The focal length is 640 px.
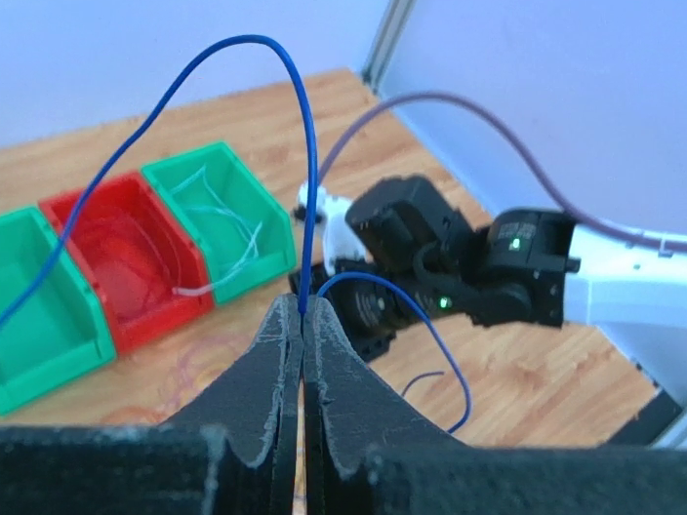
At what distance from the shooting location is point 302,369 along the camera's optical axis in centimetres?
10.2

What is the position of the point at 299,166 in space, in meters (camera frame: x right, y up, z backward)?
(-0.067, 0.134, -0.922)

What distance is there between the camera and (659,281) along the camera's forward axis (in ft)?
1.370

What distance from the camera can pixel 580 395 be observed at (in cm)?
82.3

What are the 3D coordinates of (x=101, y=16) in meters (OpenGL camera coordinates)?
(-0.287, 0.286, -0.722)

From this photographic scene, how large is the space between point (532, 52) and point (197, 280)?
0.573 meters

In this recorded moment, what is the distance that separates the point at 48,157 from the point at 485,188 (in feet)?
2.170

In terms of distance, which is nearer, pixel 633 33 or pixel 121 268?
pixel 121 268

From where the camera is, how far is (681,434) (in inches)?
32.88

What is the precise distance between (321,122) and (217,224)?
0.288 m

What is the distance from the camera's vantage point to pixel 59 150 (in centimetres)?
80.4

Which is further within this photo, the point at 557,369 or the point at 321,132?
the point at 321,132

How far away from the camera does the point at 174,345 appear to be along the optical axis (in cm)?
69.0

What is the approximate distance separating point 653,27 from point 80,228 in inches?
28.41

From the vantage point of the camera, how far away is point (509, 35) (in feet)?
3.015

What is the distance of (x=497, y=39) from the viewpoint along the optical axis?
0.937 m

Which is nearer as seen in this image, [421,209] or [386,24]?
[421,209]
